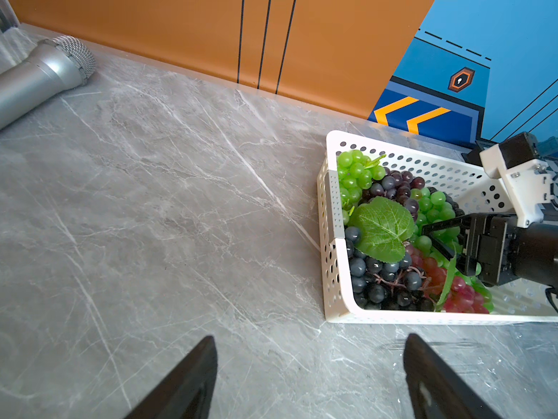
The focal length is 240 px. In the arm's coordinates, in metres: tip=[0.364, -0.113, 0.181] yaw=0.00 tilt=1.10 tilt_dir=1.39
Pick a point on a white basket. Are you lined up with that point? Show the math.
White basket: pixel (486, 190)
Spot straight below the gripper: (254, 372)
Error right in the picture: about 0.333 m
Error up in the picture: about 0.235 m
Picture right, in the arm's axes = (cos(yaw), sin(yaw)) = (cos(0.00), sin(0.00)) = (1.000, 0.000)
Picture up, in the arm's axes = (-sin(yaw), cos(yaw)) = (0.000, 1.000)
Move = error right * picture right + error up * picture up = 0.333 * (1.000, 0.000) + 0.235 * (0.000, 1.000) = (0.333, 0.235) m
Target = tip + move = (0.364, -0.113) + (0.333, 0.235) = (0.697, 0.122) m
Length of the move = sqrt(0.333^2 + 0.235^2) = 0.408 m
Lined up (within 0.02 m)? 0.408 >= 0.02, so no
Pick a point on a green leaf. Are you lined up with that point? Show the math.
Green leaf: pixel (383, 220)
Spot straight below the gripper: (254, 372)
Error right in the picture: about 0.118 m
Error up in the picture: about 0.137 m
Picture right, in the arm's axes = (cos(yaw), sin(yaw)) = (cos(0.00), sin(0.00)) = (1.000, 0.000)
Picture up, in the arm's axes = (-sin(yaw), cos(yaw)) = (0.000, 1.000)
Move = error right * picture right + error up * picture up = 0.118 * (1.000, 0.000) + 0.137 * (0.000, 1.000) = (0.118, 0.137) m
Target = tip + move = (0.364, -0.113) + (0.118, 0.137) = (0.482, 0.024) m
Length of the move = sqrt(0.118^2 + 0.137^2) = 0.181 m
Lined up (within 0.02 m)? 0.181 >= 0.02, so no
